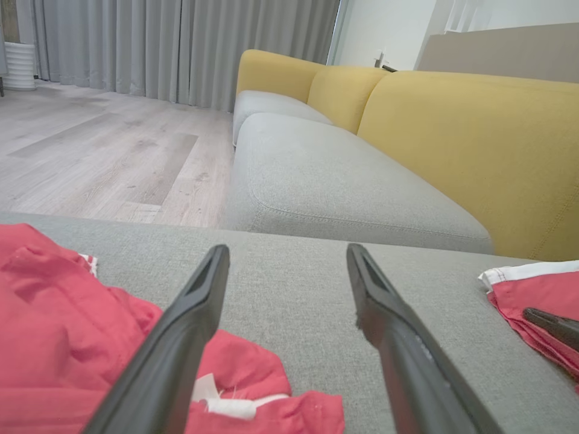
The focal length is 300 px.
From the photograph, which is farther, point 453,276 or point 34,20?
point 34,20

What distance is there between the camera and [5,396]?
0.283 feet

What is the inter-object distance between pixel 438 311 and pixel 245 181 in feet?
1.504

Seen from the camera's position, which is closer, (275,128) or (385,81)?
(275,128)

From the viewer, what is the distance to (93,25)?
2781mm

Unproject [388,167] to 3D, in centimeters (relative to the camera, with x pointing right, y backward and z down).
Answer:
(28.9, -87.4, -14.5)

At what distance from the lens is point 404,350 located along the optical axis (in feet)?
0.220

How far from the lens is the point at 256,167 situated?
669 mm

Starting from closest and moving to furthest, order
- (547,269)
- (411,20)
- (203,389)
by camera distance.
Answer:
(203,389), (547,269), (411,20)

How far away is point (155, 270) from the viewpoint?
9.69 inches

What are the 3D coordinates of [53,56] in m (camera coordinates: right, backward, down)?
(-2.305, -2.824, -1.573)

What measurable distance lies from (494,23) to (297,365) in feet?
6.444

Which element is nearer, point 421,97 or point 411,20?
point 421,97

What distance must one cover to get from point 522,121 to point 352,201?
0.480 meters

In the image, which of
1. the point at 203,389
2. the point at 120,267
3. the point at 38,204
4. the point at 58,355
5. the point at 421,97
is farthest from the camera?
the point at 421,97

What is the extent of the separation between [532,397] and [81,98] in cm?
323.9

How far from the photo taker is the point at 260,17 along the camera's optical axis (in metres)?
3.023

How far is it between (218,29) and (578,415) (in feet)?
11.778

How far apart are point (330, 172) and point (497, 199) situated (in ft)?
1.362

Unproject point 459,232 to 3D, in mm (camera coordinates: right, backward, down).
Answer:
(347, -601, 33)

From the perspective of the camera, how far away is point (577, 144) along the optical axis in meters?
0.569

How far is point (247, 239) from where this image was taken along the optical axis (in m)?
0.331

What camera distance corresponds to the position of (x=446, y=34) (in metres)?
1.471
